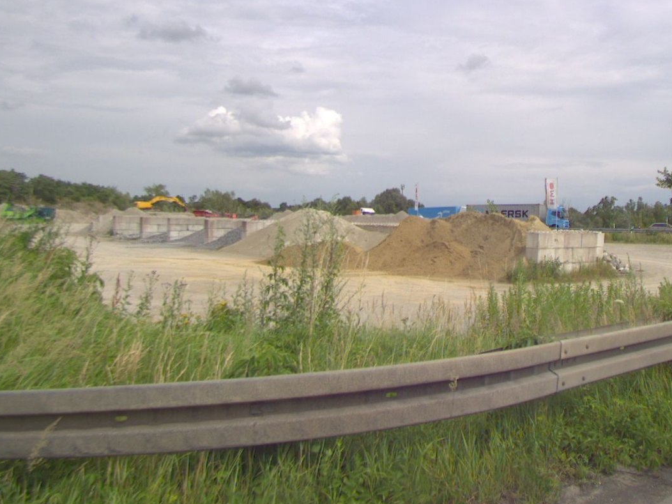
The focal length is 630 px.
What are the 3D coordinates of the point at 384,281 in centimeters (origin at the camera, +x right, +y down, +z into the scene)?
(245, 137, 3101)

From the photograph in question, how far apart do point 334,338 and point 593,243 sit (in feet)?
74.0

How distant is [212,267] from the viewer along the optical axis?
3713cm

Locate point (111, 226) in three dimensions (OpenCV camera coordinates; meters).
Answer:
(-26.09, -3.01, 79.29)

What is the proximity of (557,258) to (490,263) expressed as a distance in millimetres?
3505

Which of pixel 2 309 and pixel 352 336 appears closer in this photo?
pixel 2 309

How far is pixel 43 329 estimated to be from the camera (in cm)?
527

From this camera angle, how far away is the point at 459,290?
27112mm

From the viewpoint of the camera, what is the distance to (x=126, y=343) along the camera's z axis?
17304 millimetres

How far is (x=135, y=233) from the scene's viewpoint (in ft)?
263

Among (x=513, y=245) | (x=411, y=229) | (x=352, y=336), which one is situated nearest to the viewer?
(x=352, y=336)

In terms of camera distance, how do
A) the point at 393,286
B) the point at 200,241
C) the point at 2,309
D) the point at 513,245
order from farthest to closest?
1. the point at 200,241
2. the point at 513,245
3. the point at 393,286
4. the point at 2,309

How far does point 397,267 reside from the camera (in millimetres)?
36327

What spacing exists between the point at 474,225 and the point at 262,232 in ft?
64.9

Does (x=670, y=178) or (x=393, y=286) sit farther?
(x=393, y=286)

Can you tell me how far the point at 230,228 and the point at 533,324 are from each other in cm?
5541

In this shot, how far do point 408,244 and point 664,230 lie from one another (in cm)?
5101

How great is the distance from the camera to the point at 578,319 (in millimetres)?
7717

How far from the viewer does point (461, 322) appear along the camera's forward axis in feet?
26.5

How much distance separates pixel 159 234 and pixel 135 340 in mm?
56544

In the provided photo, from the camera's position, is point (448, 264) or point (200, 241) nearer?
point (448, 264)

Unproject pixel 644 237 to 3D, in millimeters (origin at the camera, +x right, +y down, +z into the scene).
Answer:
(38385, -1642, 74537)

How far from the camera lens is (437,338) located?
662 inches
